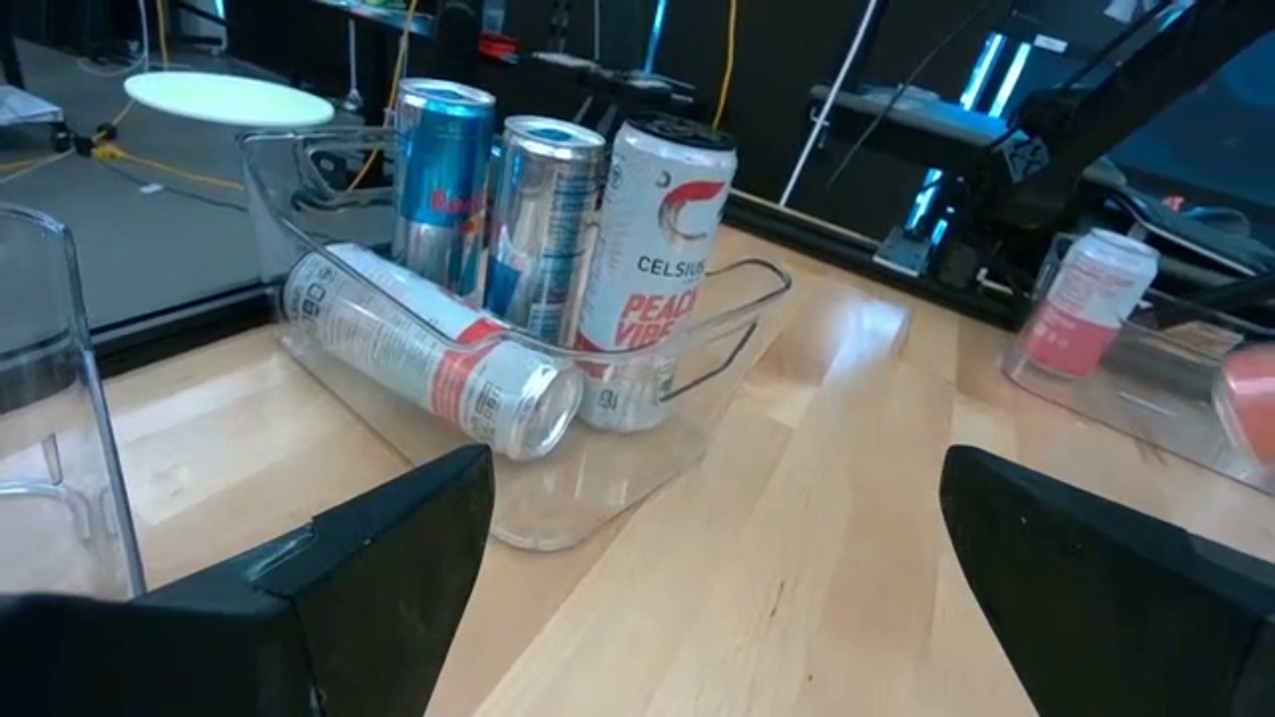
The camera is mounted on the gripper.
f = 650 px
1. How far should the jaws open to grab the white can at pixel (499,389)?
Around 5.2 cm across.
